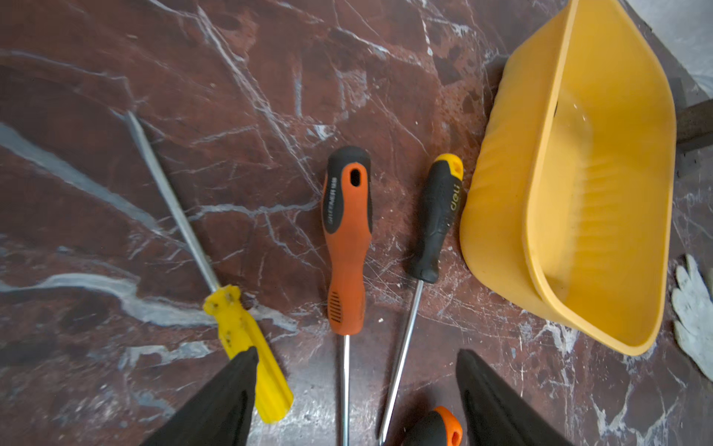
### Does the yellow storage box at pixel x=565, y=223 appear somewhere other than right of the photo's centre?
no

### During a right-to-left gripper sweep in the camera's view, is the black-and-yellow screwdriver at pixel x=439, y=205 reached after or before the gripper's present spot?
before

